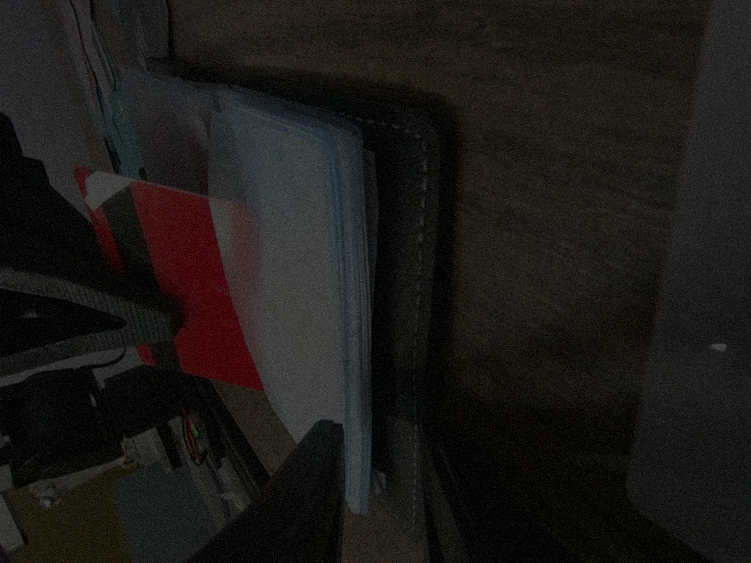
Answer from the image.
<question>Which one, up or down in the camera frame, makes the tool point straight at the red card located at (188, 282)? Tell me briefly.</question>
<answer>In the picture, up.</answer>
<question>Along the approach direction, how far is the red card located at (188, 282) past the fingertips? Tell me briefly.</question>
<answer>That'd be 5.7 cm.</answer>
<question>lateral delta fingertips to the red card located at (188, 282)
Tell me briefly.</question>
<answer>Close to 6.0 cm to the left.</answer>
